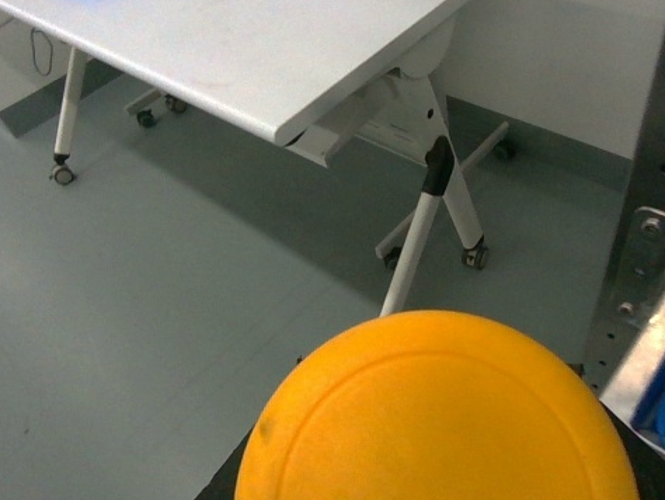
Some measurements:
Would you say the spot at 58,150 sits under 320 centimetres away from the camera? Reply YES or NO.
YES
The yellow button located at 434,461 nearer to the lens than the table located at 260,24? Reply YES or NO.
YES
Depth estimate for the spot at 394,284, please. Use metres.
1.033 metres
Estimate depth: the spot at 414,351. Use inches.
2.7 inches
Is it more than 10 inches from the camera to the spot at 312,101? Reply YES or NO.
YES
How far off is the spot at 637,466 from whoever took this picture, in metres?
0.069 metres
